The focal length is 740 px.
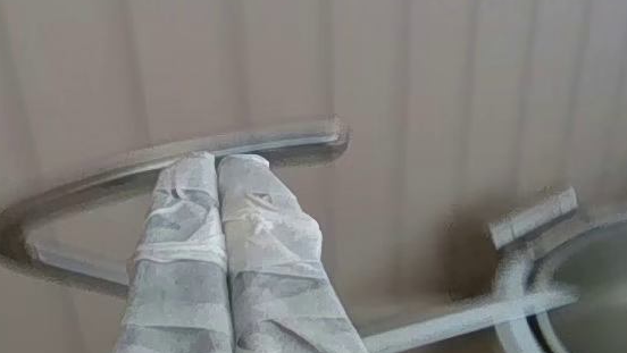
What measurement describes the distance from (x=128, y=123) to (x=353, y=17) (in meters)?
0.185

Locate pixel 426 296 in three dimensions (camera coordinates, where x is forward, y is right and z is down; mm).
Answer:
(737, 103, 115)

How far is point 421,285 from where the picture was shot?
0.725m

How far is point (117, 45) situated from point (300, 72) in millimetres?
146

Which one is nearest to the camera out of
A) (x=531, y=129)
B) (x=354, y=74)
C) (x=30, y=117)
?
(x=30, y=117)

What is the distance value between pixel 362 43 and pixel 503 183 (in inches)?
9.70

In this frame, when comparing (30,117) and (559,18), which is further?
(559,18)

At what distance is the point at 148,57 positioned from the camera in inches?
18.01

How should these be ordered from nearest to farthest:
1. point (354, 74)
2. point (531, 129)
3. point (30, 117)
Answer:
point (30, 117) → point (354, 74) → point (531, 129)

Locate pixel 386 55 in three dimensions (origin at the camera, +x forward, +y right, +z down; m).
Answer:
(0.588, 0.051, -0.090)

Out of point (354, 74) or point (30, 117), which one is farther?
point (354, 74)

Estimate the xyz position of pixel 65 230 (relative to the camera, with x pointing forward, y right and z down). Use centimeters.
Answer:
(46.2, -15.9, 3.5)

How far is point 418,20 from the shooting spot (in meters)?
0.596

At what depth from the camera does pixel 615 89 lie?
80.1 cm

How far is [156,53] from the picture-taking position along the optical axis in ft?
1.511

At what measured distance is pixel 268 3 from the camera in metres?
0.502

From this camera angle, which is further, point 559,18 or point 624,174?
point 624,174

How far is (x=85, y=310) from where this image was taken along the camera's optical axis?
0.499 meters

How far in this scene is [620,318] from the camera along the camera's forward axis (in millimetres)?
687

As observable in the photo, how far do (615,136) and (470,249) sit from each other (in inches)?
7.99

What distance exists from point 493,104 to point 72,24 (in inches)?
15.63

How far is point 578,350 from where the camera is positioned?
2.082 feet

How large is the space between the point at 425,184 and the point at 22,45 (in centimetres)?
38.2
